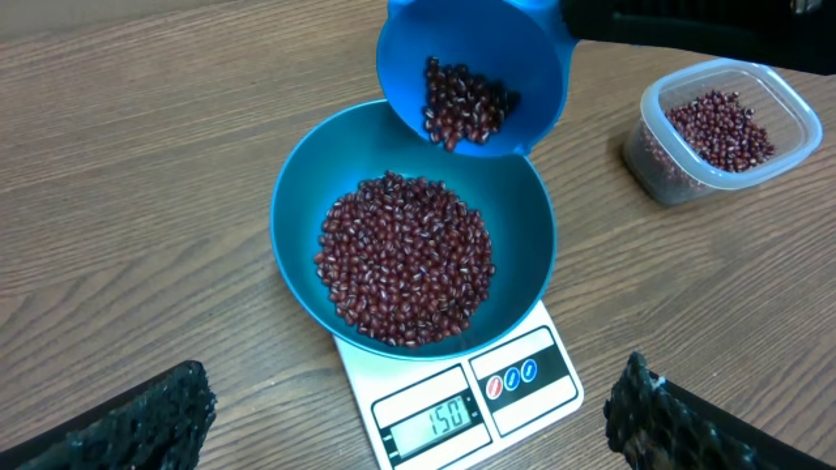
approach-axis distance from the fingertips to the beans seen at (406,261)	0.17 m
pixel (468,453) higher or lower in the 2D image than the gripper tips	lower
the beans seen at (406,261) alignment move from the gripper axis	left by 0.01 m, then down by 0.07 m
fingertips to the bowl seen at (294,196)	0.19 m
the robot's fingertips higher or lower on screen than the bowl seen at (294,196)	lower
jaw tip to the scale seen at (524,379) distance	0.23 m
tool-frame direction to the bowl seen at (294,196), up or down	down
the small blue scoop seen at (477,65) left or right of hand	right
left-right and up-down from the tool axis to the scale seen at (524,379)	right by 0.07 m, then down by 0.15 m
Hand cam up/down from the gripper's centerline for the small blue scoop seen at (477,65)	up
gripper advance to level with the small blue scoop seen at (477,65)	0.16 m
